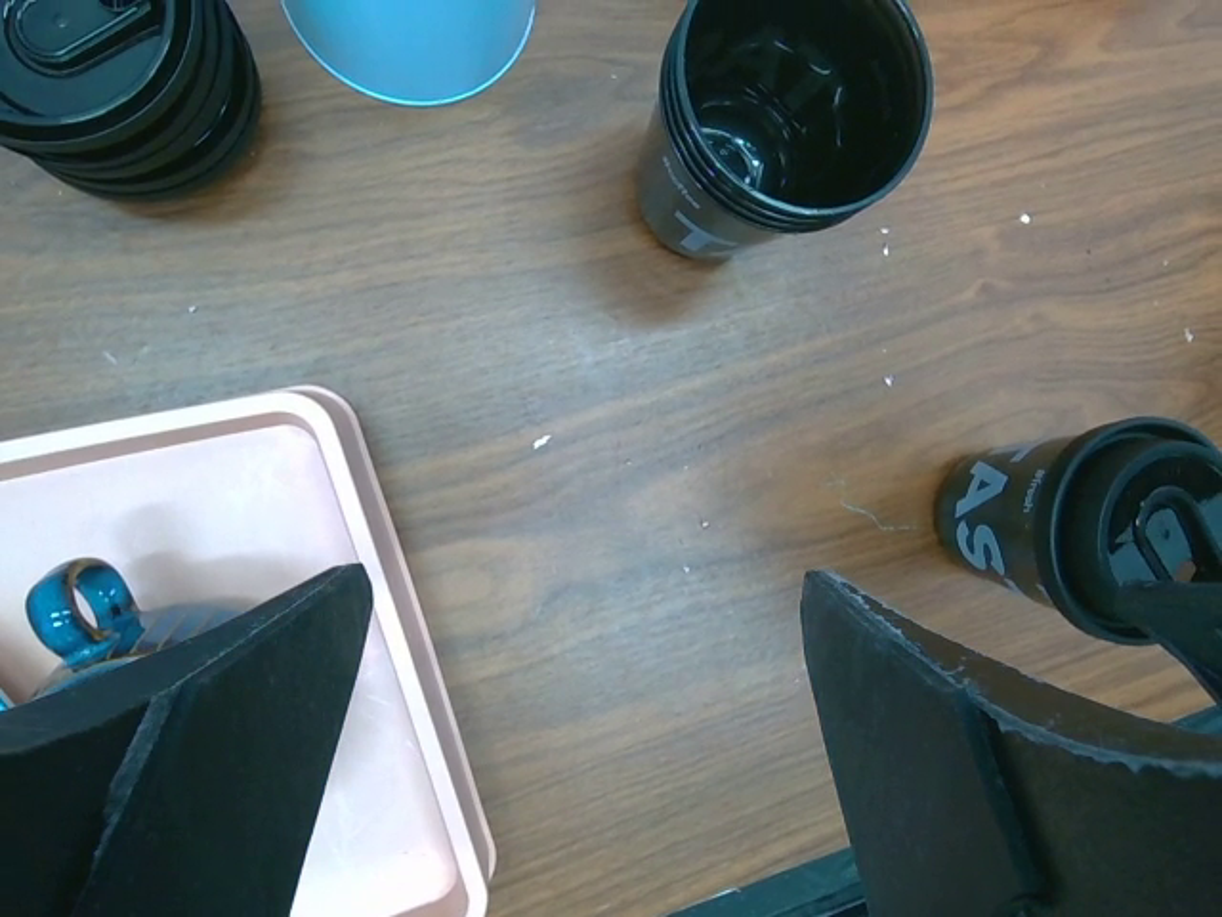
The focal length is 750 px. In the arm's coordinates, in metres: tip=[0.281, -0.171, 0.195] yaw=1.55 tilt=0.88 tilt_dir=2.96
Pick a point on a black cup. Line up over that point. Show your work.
Black cup: pixel (1104, 511)
Spot straight below the gripper: (516, 531)
Error right in the image ≈ 0.208 m
Error up in the image ≈ 0.012 m
Image right, in the arm's axes = (cos(yaw), sin(yaw)) = (cos(1.55), sin(1.55)) = (0.021, 1.000)
Image up, in the arm's axes = (-sin(yaw), cos(yaw)) = (-1.000, 0.021)
Move = error right × image right + error up × image up = 0.208 × (0.021, 1.000) + 0.012 × (-1.000, 0.021) = (-0.008, 0.208) m
Target = tip + move = (0.281, -0.171) + (-0.008, 0.208) = (0.273, 0.037) m
Length of the move = √((-0.008)² + 0.208²) = 0.208 m
Lined up before moving (within 0.02 m)? 0.208 ≥ 0.02, so no
